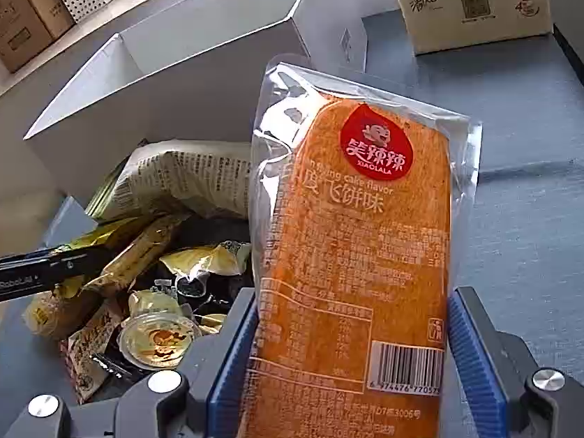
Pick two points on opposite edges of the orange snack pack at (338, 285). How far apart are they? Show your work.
Real size ~ 5.4 cm
Endpoints: (254, 275), (448, 299)
Size in pixels = sqrt((448 - 254)**2 + (299 - 275)**2) = 195 px
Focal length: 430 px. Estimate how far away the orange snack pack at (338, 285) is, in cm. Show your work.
Depth = focal length * real size / size in pixels = 430 * 5.4 / 195 = 11.9 cm
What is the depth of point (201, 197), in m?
0.26
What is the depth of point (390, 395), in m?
0.10
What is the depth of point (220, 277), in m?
0.24
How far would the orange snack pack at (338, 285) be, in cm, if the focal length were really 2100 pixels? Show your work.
Depth = focal length * real size / size in pixels = 2100 * 5.4 / 195 = 58.2 cm
